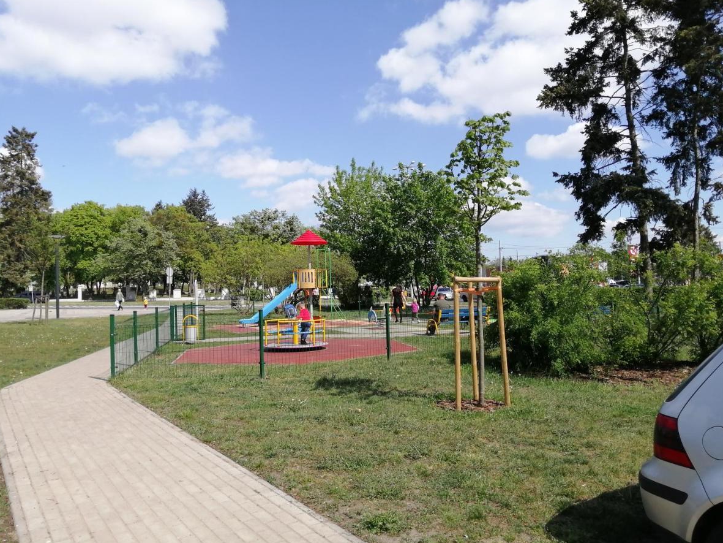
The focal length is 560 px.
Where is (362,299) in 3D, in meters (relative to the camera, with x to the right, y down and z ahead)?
(0.09, 2.02, 40.97)

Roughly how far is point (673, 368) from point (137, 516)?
32.2ft

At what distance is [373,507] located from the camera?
452cm

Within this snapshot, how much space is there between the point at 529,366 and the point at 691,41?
1777cm

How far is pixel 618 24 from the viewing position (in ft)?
74.7

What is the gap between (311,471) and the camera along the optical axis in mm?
5419

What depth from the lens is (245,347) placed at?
662 inches

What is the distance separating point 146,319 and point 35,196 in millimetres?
65064

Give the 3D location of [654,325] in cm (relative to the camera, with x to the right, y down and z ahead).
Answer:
(542, 99, 1041)

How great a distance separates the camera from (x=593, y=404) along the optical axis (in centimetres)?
771

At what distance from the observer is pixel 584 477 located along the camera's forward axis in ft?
16.3

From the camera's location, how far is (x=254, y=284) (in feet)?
111

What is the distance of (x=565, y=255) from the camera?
1059 cm

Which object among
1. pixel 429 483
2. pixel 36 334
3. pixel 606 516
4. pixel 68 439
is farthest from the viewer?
pixel 36 334

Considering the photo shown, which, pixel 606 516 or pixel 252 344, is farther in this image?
pixel 252 344

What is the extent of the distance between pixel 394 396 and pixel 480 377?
1416 mm

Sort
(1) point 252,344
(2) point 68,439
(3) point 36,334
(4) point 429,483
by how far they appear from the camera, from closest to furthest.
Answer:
(4) point 429,483 < (2) point 68,439 < (1) point 252,344 < (3) point 36,334

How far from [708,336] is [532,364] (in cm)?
313

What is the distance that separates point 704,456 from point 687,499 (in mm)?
260

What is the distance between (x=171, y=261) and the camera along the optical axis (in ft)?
237

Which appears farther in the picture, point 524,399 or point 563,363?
point 563,363

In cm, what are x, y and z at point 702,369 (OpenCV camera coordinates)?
(192, 55, 316)

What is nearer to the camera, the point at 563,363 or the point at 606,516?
the point at 606,516
